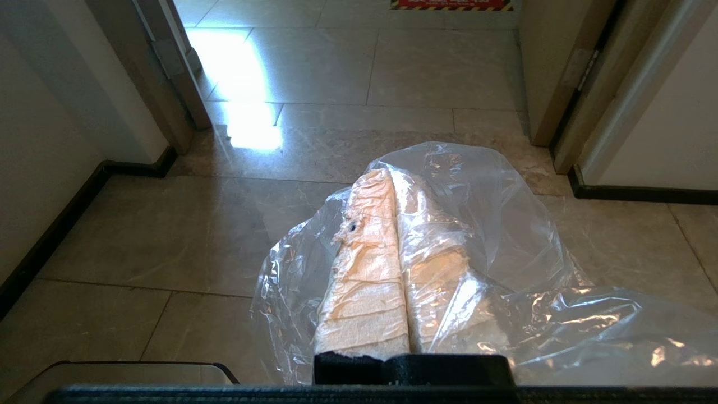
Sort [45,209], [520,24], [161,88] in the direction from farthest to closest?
[520,24] → [161,88] → [45,209]

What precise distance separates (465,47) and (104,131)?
1365mm

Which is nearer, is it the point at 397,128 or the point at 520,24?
the point at 397,128

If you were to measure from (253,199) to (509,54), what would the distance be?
3.945 ft

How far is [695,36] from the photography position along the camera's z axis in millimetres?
660

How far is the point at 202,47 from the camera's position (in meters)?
1.63

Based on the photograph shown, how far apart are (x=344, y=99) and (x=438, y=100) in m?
0.34

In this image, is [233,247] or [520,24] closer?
[233,247]

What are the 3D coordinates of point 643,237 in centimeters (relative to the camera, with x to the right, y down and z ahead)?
(70.8, 8.3, 88.9)

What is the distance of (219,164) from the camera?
43.93 inches

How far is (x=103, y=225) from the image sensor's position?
3.208 feet

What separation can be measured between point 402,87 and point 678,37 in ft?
2.69

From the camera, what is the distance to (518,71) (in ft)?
4.60

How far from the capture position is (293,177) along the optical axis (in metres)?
1.07

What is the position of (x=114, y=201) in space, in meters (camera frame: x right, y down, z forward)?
(-0.700, -0.006, 1.034)

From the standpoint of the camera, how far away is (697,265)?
0.83 meters

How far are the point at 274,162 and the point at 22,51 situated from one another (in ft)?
2.05

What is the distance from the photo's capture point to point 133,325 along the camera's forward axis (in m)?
0.80

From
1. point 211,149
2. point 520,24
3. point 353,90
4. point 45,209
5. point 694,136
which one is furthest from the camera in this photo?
point 520,24

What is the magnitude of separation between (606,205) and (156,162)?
4.163ft

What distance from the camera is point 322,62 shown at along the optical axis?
1.50 m

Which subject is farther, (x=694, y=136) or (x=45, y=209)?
(x=45, y=209)

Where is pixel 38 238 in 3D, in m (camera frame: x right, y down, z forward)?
(-0.796, 0.086, 0.897)
